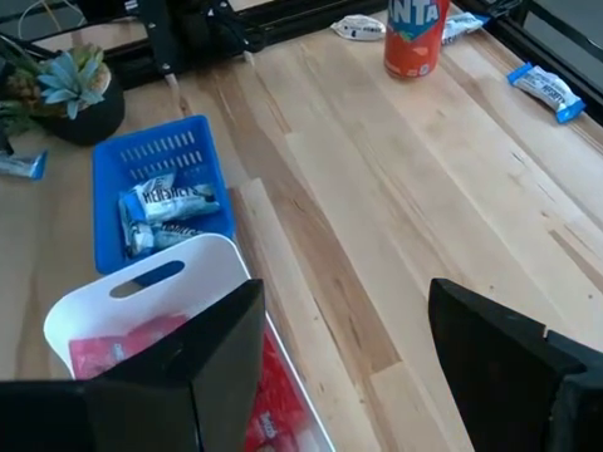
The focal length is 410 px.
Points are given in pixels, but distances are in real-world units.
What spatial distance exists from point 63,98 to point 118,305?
0.238 metres

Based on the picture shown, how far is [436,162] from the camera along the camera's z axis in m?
0.424

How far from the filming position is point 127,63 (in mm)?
541

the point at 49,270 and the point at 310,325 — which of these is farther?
the point at 49,270

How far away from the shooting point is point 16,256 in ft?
1.345

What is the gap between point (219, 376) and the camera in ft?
0.228

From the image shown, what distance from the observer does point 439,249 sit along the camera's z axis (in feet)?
1.209

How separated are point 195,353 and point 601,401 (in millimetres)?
57

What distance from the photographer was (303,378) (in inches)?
12.54

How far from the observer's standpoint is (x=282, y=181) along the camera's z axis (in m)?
0.431

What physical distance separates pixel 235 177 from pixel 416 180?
0.190 metres

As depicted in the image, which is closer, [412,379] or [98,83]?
[412,379]

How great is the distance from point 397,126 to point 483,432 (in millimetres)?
417

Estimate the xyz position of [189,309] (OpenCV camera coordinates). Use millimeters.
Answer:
(-95, 71, 348)

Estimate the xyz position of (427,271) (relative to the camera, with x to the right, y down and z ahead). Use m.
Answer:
(0.112, 0.041, 0.358)

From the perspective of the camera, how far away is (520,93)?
1.537ft

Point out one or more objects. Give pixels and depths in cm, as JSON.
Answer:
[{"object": "white tray", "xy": [150, 295], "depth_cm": 32.3}]

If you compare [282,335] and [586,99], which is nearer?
[282,335]
